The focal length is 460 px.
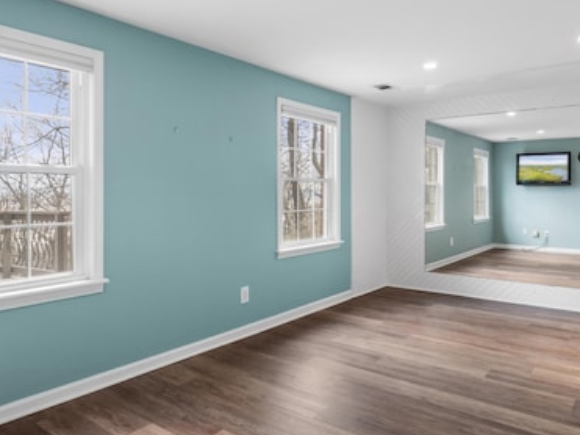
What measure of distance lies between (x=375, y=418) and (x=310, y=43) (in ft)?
8.68

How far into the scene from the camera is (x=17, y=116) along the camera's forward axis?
9.06ft

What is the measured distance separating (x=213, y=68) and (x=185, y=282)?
5.65 feet

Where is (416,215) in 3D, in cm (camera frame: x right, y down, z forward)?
(161, -4, 566)

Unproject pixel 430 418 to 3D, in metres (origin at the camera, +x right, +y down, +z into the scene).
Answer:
(0.79, 1.11, 2.54)

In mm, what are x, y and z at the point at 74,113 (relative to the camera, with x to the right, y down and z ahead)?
(-1370, -675, 2997)

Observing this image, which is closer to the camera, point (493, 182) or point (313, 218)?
point (313, 218)

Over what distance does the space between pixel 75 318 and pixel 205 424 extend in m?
1.07

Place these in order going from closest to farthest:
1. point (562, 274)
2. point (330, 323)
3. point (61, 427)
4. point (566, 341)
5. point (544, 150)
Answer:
point (61, 427), point (566, 341), point (330, 323), point (562, 274), point (544, 150)

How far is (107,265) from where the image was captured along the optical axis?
3.09 m

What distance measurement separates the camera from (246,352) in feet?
11.9

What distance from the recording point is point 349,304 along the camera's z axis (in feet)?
16.7

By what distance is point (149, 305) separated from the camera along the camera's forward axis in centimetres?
335

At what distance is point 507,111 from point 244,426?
14.2ft

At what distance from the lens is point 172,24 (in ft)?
10.3

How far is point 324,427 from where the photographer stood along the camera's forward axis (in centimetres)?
249

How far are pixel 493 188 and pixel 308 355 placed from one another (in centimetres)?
476

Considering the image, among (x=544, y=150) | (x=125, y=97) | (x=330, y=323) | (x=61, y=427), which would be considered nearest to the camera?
(x=61, y=427)

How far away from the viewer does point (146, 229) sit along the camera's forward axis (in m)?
3.30

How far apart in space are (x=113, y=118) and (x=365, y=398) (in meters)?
2.41

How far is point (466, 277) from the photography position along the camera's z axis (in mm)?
5388

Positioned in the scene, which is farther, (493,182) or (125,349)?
(493,182)
